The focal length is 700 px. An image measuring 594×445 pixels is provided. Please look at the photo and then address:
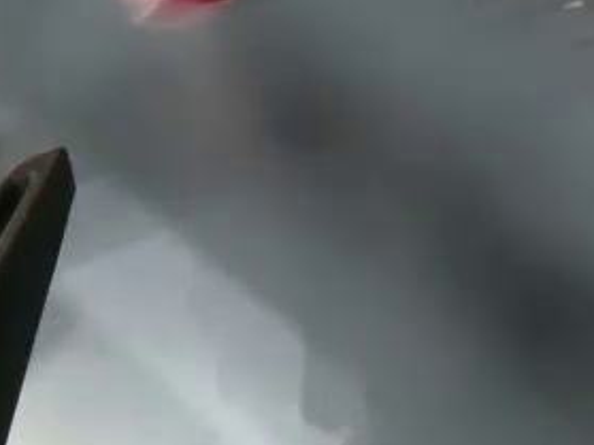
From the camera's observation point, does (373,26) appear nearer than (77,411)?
No

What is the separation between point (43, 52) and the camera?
33.0cm

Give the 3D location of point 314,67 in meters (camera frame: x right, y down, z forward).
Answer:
(0.008, -0.069, 0.307)

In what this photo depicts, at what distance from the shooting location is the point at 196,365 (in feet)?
0.858

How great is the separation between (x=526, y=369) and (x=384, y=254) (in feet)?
0.217

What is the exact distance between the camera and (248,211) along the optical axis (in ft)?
0.931

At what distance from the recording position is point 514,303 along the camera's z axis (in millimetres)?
259

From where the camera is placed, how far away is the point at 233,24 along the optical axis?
0.321 metres

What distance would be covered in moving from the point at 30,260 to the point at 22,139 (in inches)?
8.95

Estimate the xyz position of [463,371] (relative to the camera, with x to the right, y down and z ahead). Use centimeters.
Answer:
(5.9, 5.3, 25.1)

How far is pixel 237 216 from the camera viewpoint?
28.3 cm

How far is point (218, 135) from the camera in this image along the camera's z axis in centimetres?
30.0

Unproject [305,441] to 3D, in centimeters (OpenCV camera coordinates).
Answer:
(0.3, 7.7, 24.7)

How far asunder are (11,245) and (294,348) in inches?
6.84

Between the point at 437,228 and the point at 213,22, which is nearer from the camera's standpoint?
the point at 437,228

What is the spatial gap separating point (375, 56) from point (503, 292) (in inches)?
4.61

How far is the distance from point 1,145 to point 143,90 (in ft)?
0.225

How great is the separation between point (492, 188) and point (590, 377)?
3.11 inches

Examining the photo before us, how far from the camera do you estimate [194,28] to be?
0.324 m

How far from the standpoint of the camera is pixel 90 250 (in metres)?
0.285
